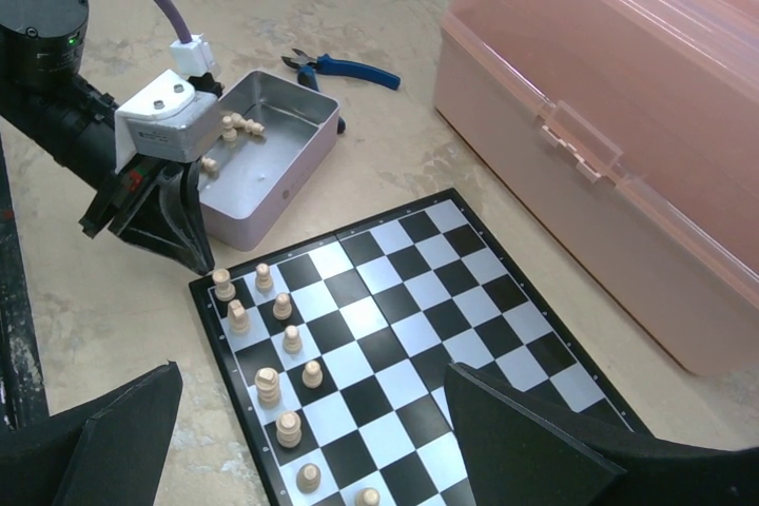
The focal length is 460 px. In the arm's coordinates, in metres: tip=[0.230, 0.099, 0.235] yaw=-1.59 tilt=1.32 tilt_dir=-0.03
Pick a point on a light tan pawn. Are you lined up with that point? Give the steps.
Light tan pawn: at (288, 432)
Going straight down, the gripper lands at: (301, 464)
Gap right in the image ≈ -0.008 m
Gap up in the image ≈ 0.020 m
Image right, in the arm's axes = (cos(yaw), sin(yaw)) = (cos(-1.59), sin(-1.59)) = (-0.019, -1.000)
Image up, in the arm's axes = (-sin(yaw), cos(yaw)) = (1.000, -0.019)
Move = gap right × image right + gap up × image up = -0.008 × (-0.019, -1.000) + 0.020 × (1.000, -0.019) = (0.020, 0.008) m
Target = tip + move = (0.230, 0.099) + (0.020, 0.008) = (0.250, 0.107) m
Length of the move = √(0.020² + 0.008²) = 0.022 m
Lined up (within 0.02 m)? 0.022 ≥ 0.02, so no
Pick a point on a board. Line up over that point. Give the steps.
Board: at (415, 299)
Going straight down, the gripper lands at: (301, 464)
Gap right in the image ≈ 0.100 m
Gap up in the image ≈ 0.140 m
Image right, in the arm's axes = (cos(yaw), sin(yaw)) = (cos(-1.59), sin(-1.59)) = (-0.019, -1.000)
Image up, in the arm's axes = (-sin(yaw), cos(yaw)) = (1.000, -0.019)
Move = gap right × image right + gap up × image up = 0.100 × (-0.019, -1.000) + 0.140 × (1.000, -0.019) = (0.138, -0.103) m
Target = tip + move = (0.230, 0.099) + (0.138, -0.103) = (0.368, -0.004) m
Length of the move = √(0.138² + (-0.103)²) = 0.172 m
Lined up before moving (within 0.02 m)? 0.172 ≥ 0.02, so no
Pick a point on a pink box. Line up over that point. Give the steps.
Pink box: at (599, 90)
Going straight down, the gripper lands at: (301, 464)
Gap right in the image ≈ 0.233 m
Gap up in the image ≈ 0.259 m
Image right, in the arm's axes = (cos(yaw), sin(yaw)) = (cos(-1.59), sin(-1.59)) = (-0.019, -1.000)
Image up, in the arm's axes = (-sin(yaw), cos(yaw)) = (1.000, -0.019)
Move = gap right × image right + gap up × image up = 0.233 × (-0.019, -1.000) + 0.259 × (1.000, -0.019) = (0.255, -0.238) m
Target = tip + move = (0.230, 0.099) + (0.255, -0.238) = (0.485, -0.139) m
Length of the move = √(0.255² + (-0.238)²) = 0.349 m
Lined up before moving (within 0.02 m)? 0.349 ≥ 0.02, so no
